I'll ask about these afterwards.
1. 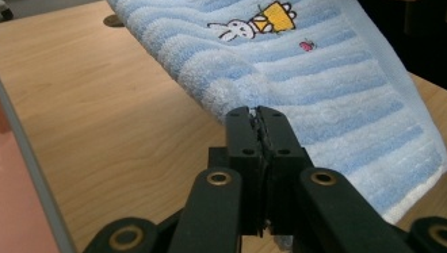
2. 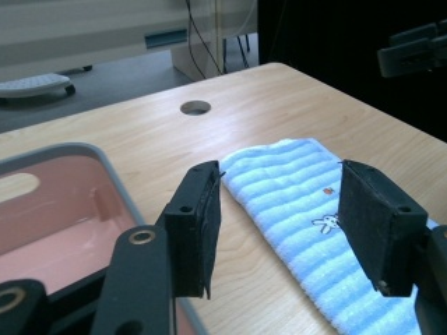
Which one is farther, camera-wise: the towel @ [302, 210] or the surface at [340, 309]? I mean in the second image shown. the towel @ [302, 210]
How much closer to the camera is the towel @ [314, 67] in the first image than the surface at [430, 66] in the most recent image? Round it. 6 centimeters
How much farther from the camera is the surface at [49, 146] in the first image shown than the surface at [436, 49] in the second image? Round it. 5 centimeters
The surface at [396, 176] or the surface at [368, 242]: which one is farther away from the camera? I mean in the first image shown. the surface at [396, 176]
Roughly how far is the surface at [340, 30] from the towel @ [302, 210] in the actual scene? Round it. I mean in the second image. about 115 centimeters
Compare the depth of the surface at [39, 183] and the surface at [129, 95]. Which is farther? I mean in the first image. the surface at [129, 95]
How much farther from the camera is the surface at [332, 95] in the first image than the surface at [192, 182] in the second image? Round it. 8 centimeters
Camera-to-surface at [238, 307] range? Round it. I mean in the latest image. about 24 centimeters
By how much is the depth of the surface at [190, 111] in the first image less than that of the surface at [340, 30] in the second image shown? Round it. 88 centimeters
